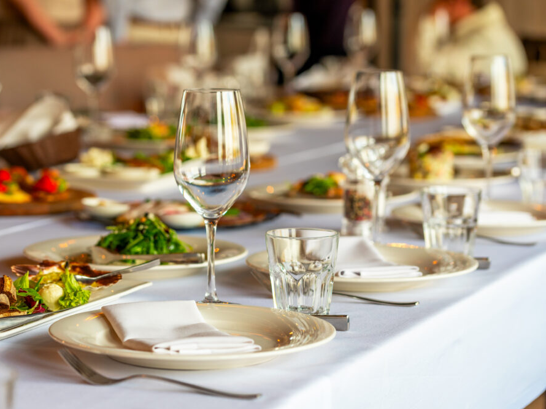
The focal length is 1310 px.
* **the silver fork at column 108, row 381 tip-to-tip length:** 0.6 ft
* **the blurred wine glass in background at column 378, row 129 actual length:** 0.7 ft
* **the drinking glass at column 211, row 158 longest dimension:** 0.7 ft
